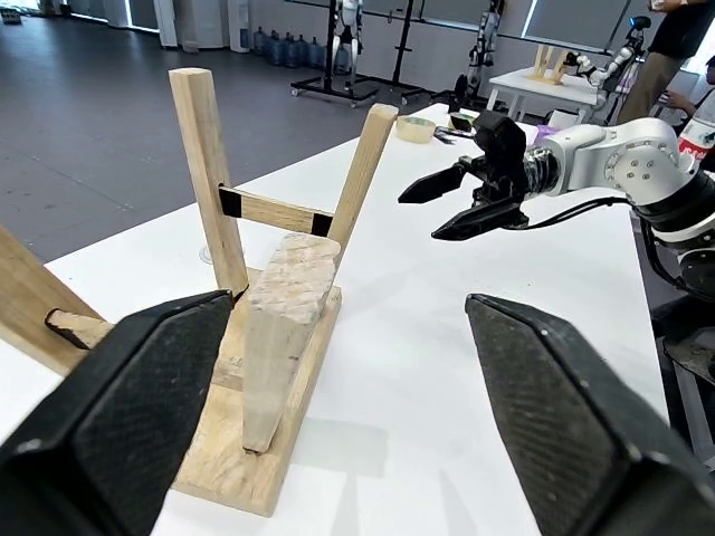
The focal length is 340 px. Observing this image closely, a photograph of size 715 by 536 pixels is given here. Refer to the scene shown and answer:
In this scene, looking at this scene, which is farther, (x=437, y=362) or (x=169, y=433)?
(x=437, y=362)

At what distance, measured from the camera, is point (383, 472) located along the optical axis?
0.278m

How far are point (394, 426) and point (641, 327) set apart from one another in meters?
0.399

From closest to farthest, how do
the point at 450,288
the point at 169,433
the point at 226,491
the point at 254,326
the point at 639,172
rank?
1. the point at 169,433
2. the point at 254,326
3. the point at 226,491
4. the point at 639,172
5. the point at 450,288

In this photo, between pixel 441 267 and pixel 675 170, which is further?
pixel 441 267

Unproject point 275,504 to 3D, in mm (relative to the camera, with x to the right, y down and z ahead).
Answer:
(-60, 158, 245)

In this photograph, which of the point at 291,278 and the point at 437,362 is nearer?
the point at 291,278

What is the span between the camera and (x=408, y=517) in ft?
0.840

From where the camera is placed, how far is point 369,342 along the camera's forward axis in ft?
1.248

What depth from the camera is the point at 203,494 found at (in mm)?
237

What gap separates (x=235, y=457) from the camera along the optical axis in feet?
0.820

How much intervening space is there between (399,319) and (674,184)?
0.294m

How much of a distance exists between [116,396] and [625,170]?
41.4 centimetres

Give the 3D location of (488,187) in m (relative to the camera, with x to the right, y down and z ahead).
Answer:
(0.126, -0.095, 0.326)

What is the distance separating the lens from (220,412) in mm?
273

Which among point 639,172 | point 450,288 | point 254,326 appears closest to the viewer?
point 254,326

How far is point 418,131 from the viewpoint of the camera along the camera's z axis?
0.943 m

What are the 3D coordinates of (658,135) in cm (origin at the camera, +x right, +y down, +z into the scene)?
(26.7, -13.4, 29.9)

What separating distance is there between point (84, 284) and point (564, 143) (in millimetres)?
536

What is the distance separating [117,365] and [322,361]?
0.982 ft

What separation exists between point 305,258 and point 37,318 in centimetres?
16.3

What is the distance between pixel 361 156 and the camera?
0.232 meters

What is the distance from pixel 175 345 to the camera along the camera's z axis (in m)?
0.071
